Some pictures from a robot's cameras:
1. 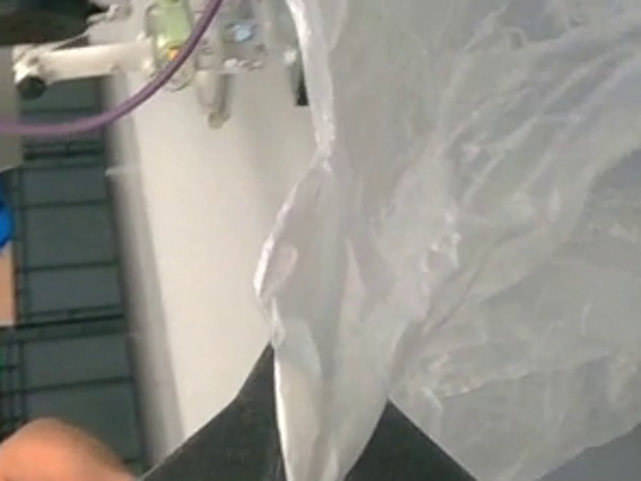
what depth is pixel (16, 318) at approximately 2.56m
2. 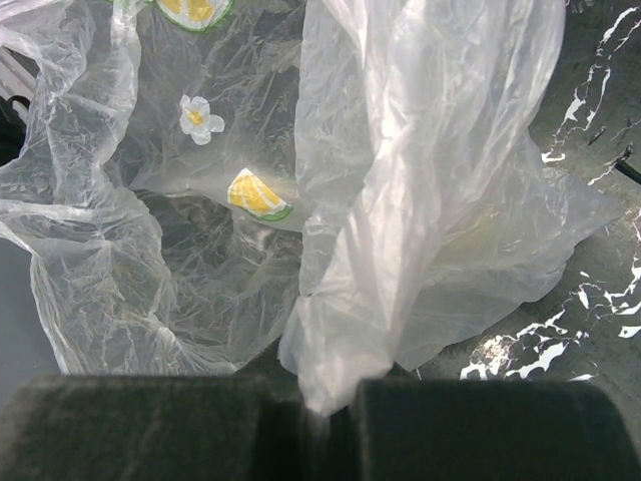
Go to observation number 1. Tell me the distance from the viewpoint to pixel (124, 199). approximately 2.83m
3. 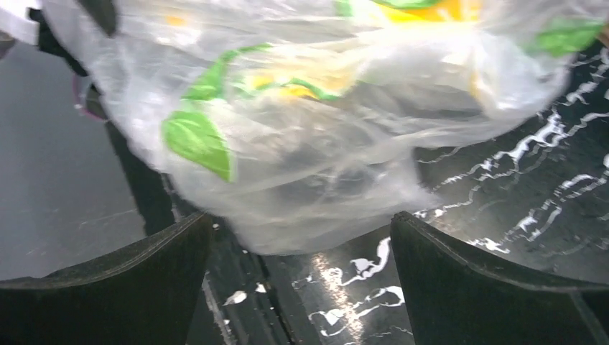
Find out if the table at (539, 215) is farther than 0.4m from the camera no
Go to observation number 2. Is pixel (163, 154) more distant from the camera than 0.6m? no
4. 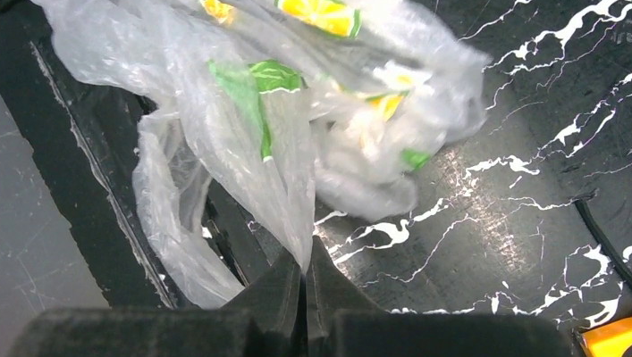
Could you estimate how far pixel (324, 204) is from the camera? approximately 0.30m
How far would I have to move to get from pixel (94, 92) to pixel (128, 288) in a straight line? approximately 0.18m
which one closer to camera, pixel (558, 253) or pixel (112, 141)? pixel (558, 253)
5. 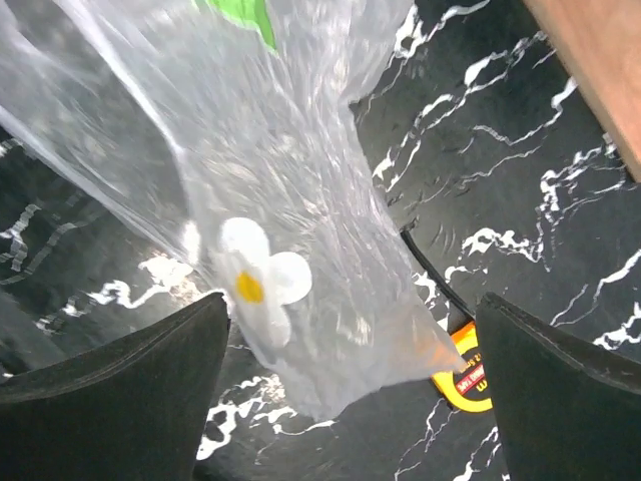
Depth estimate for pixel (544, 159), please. approximately 0.32m
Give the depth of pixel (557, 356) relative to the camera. approximately 0.09m
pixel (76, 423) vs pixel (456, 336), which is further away pixel (456, 336)
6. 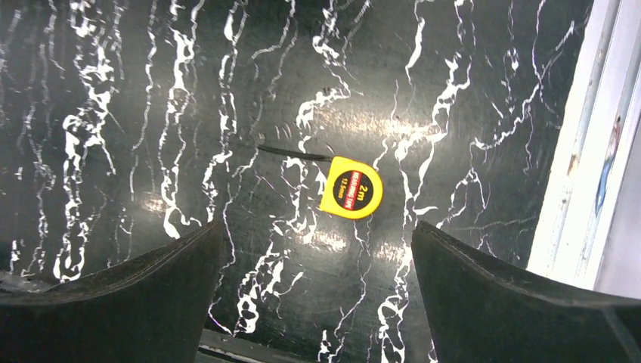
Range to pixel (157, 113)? approximately 0.37m
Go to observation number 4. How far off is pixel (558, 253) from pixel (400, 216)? approximately 0.11m
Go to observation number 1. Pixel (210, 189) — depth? approximately 2.79m
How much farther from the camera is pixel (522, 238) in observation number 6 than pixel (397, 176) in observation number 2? 0.23m
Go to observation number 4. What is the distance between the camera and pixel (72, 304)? approximately 0.34m
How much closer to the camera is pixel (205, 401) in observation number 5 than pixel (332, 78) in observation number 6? 0.21m
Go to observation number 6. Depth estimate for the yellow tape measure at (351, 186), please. approximately 0.32m
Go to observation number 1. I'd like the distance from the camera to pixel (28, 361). approximately 2.50m
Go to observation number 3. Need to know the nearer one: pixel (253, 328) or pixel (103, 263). pixel (103, 263)
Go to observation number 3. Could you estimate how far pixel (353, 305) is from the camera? approximately 0.33m
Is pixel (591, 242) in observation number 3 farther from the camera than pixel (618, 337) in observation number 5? no
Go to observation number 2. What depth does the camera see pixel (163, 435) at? approximately 0.03m
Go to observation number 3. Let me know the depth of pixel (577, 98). approximately 0.31m
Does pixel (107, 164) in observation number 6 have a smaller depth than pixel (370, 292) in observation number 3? no
